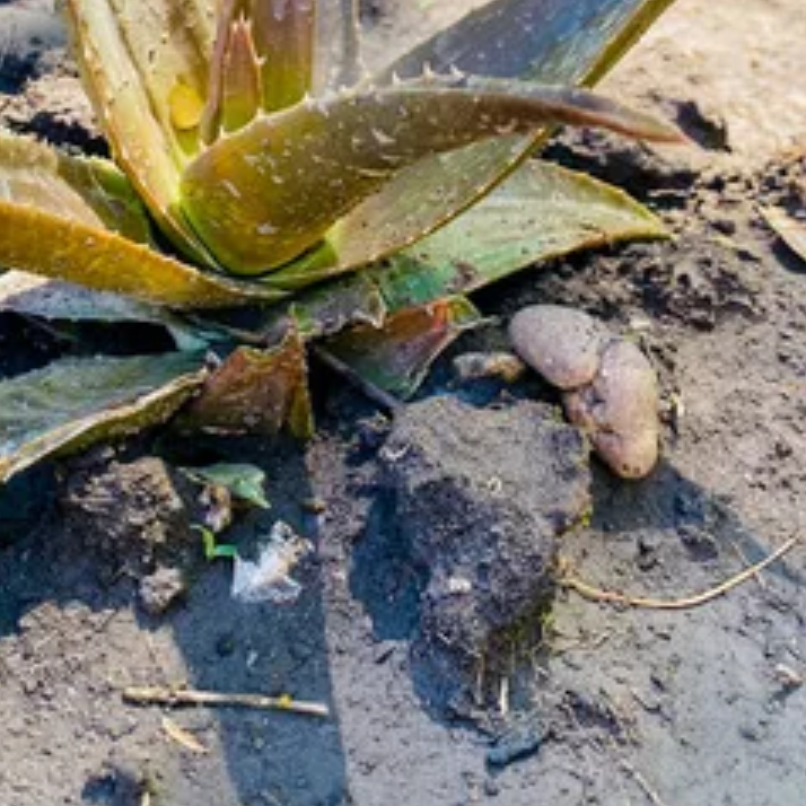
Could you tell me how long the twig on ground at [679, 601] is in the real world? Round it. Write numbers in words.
Five centimetres.

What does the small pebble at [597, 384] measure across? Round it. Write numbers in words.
Two centimetres.

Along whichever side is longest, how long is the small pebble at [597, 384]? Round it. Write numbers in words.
Four centimetres.

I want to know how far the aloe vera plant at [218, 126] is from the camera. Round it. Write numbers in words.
Fifty-four centimetres.

